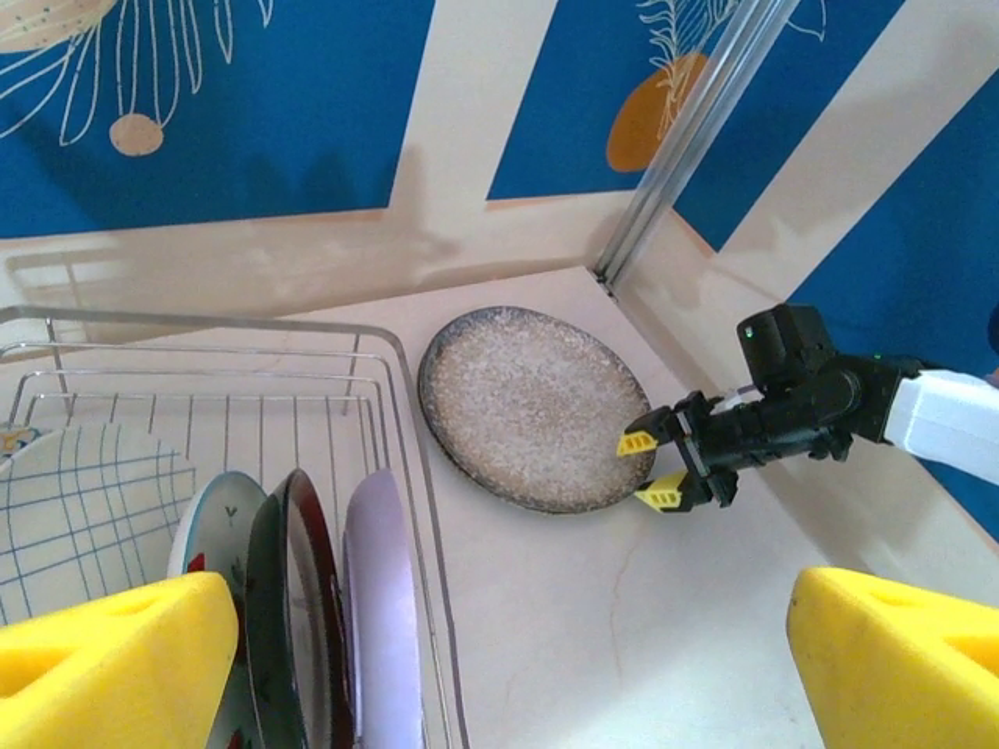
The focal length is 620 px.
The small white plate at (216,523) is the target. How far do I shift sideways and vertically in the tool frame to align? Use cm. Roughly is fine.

Move 16 centimetres to the left and 15 centimetres down.

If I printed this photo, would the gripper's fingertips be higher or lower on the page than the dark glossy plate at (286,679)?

The gripper's fingertips are higher in the photo.

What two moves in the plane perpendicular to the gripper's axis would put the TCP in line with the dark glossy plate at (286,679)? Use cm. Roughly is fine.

In the tool frame, pointing the fingers straight at the dark glossy plate at (286,679) calls for a shift of 10 centimetres to the left and 18 centimetres down.

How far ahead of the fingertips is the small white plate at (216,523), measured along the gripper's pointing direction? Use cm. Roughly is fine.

It's 19 centimetres.

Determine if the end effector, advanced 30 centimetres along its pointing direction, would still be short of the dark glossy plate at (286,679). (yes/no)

no

